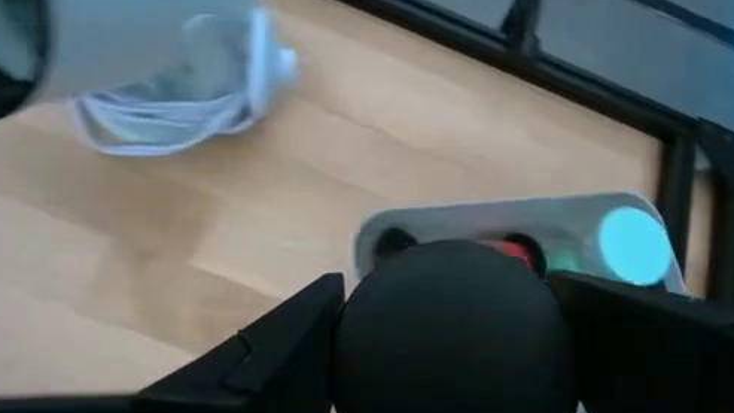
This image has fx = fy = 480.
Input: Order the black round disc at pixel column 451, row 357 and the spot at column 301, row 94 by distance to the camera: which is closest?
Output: Closer: the black round disc at pixel column 451, row 357
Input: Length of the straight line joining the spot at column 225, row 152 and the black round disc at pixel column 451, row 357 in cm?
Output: That's roughly 29.2 cm.
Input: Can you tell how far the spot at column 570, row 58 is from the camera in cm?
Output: I'd say 153.2 cm.
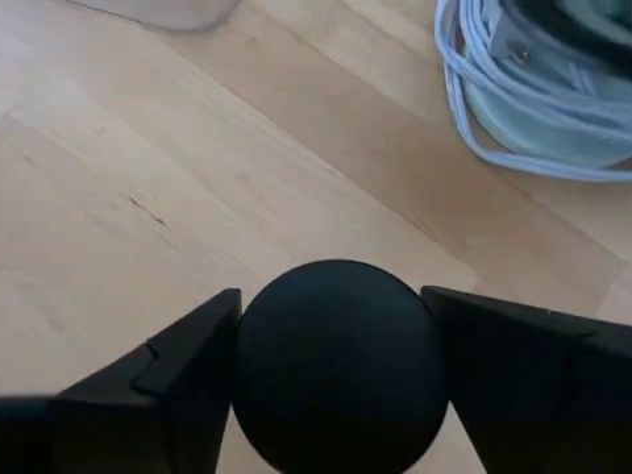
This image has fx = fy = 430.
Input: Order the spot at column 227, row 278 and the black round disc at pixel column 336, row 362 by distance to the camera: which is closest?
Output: Closer: the black round disc at pixel column 336, row 362
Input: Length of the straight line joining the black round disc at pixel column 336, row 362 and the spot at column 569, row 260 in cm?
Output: That's roughly 16.4 cm.
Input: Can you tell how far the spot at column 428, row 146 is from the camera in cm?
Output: I'd say 21.5 cm.
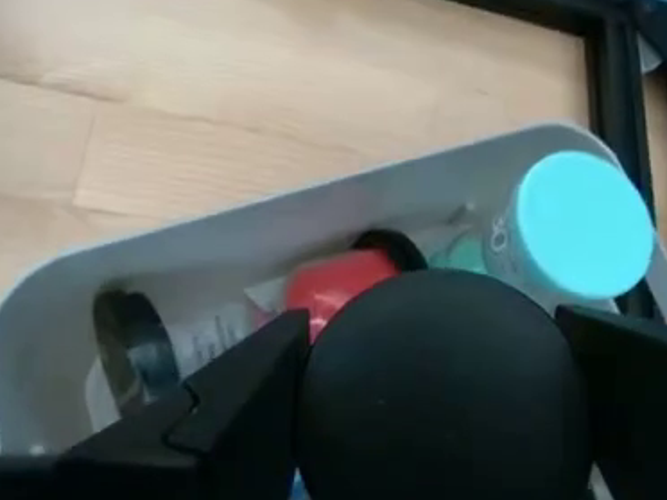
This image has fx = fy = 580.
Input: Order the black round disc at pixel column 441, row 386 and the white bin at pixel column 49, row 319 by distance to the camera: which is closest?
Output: Closer: the black round disc
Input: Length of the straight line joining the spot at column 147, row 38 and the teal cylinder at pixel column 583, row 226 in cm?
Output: That's roughly 20.0 cm.
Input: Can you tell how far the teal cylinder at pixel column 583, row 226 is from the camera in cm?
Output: I'd say 15.5 cm.
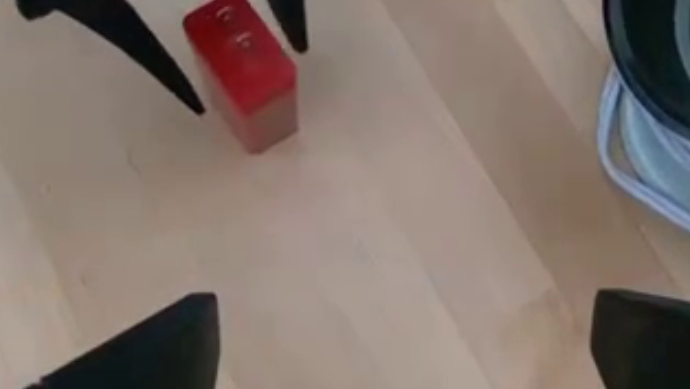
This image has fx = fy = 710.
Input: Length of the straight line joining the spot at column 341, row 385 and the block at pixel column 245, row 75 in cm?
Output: That's roughly 13.0 cm.
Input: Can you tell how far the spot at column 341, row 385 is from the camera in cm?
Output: I'd say 29.2 cm.
